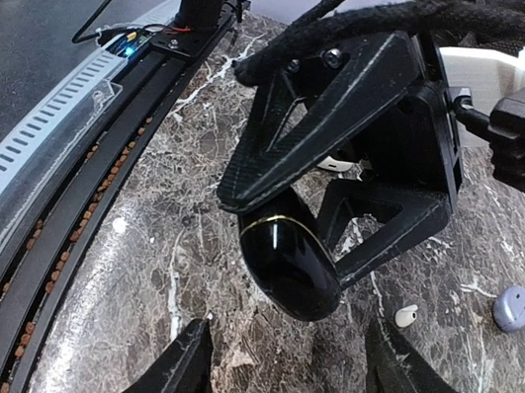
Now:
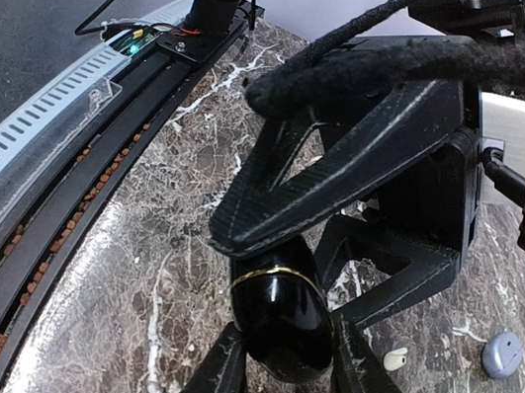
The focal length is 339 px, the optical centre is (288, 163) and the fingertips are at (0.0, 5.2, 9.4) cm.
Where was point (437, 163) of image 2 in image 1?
[408, 115]
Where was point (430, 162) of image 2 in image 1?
[402, 115]
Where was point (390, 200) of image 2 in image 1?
[378, 158]
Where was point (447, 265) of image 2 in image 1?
[436, 206]
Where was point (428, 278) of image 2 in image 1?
[420, 220]
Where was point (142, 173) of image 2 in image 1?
[150, 161]
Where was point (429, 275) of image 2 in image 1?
[421, 217]
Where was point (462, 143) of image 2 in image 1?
[425, 94]
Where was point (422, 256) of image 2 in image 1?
[413, 201]
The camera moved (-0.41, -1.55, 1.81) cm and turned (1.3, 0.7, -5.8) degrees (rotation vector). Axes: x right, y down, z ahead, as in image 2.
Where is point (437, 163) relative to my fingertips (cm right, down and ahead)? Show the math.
Match in image 1: (408, 115)
Lens distortion: small
With the camera's turn undone = (408, 115) rotated by (-1.3, -0.7, 5.8) degrees = (407, 135)
Disparity in x = 407 − 437 = -30 px
Pixels from centre = 407 − 288 = 119 px
Depth = (focal length × move right − pixels from centre × move ahead) ÷ disparity = (339 × (-0.41) − 119 × 1.81) ÷ (-30) = (-138.99 − 215.39) ÷ (-30) = -354.38 ÷ (-30) = 11.8 cm
Right of the camera ≈ 5.6 cm
Down from the camera ≈ 0.0 cm
Offset = (right, down, depth) − fingertips = (5.6, 0.0, 11.8) − (0.0, 5.2, 9.4) = (5.6, -5.2, 2.4) cm
Is that point where the fingertips would close? no
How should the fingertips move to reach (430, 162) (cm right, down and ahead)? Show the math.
Match in image 1: (402, 115)
Lens distortion: too large to triangulate
Estimated depth ≈ 11.7 cm
Right of the camera ≈ 5.2 cm
Down from the camera ≈ -0.1 cm
Offset = (right, down, depth) − fingertips = (5.2, -0.1, 11.7) − (0.0, 5.2, 9.4) = (5.2, -5.3, 2.3) cm
Is that point where the fingertips would close? no
